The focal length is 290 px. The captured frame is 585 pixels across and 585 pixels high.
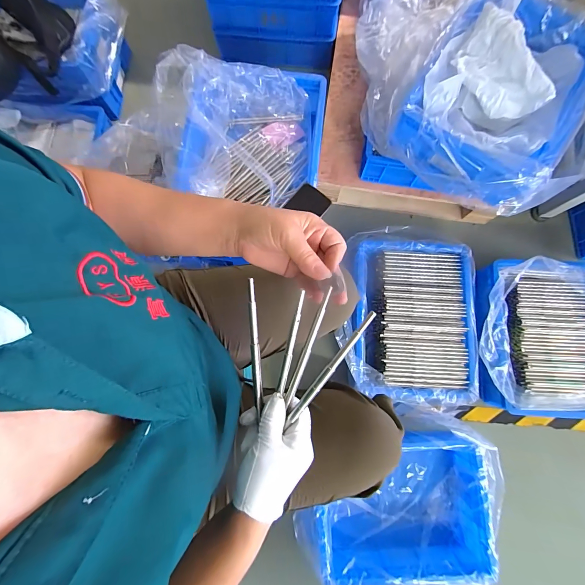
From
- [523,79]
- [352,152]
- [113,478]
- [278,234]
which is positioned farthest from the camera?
[352,152]

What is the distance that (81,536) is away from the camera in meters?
0.134

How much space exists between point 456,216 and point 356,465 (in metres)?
0.847

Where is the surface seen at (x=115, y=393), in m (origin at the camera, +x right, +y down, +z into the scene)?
(-0.096, 0.055, 0.160)

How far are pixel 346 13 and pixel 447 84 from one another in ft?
2.068

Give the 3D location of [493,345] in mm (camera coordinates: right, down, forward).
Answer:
(527, 138, 771)

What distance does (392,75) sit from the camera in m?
0.709

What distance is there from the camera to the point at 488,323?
749 mm

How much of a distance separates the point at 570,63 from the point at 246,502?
1010mm

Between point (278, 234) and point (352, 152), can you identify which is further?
point (352, 152)

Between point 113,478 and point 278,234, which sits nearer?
point 113,478

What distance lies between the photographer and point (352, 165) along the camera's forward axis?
863 millimetres

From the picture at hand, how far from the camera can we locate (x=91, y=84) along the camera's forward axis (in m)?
0.876

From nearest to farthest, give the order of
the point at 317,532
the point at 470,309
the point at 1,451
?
the point at 1,451, the point at 317,532, the point at 470,309

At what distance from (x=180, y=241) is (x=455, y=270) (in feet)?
2.480

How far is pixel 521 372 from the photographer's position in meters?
0.806

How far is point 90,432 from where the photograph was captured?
17.3cm

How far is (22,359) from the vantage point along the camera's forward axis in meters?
0.130

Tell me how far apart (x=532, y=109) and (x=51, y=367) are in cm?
86.5

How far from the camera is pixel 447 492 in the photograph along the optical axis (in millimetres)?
830

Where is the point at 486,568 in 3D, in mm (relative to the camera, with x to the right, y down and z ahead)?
(480, 685, 730)

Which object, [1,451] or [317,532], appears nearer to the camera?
[1,451]

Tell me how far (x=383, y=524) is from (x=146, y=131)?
4.289 feet
